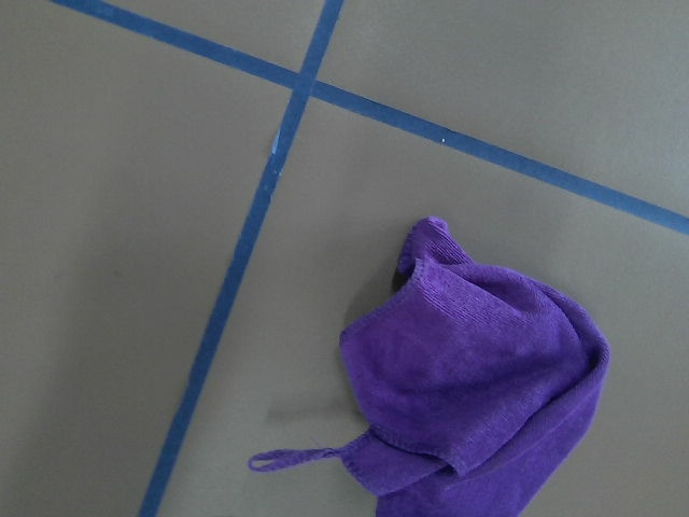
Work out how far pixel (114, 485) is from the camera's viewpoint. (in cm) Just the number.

28.6

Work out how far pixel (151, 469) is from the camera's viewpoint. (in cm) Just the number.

28.7

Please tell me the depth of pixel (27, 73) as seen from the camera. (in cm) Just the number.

28.1

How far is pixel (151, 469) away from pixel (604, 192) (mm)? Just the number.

315

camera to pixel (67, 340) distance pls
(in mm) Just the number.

284

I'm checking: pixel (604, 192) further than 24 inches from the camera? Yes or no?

no

